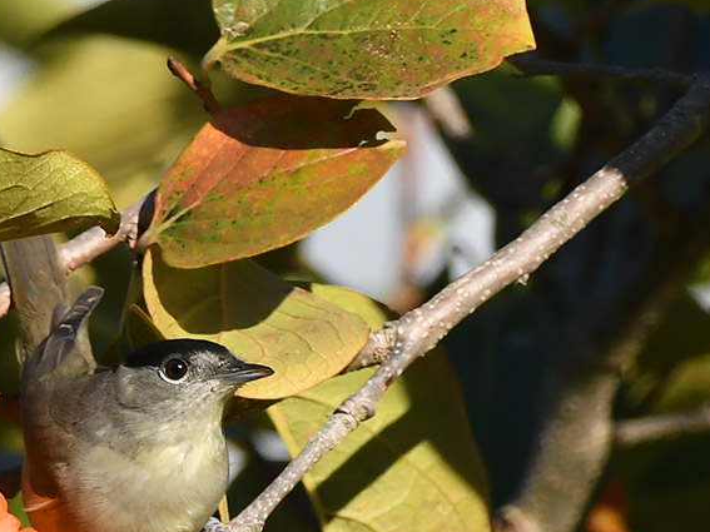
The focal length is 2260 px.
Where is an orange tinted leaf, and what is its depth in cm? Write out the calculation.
Position in the image: (266, 177)
Edge pixels: (140, 240), (386, 120)
Span in pixels = sqrt((386 - 140)^2 + (240 - 120)^2) = 274 px
Physical span: about 6.1 cm
Distance = focal length * physical span / span in pixels = 2260 * 6.1 / 274 = 50.3 cm
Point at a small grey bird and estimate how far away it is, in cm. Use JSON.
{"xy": [117, 423], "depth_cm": 58.6}
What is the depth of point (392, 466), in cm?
54.0
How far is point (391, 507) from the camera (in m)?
0.538
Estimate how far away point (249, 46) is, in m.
0.500
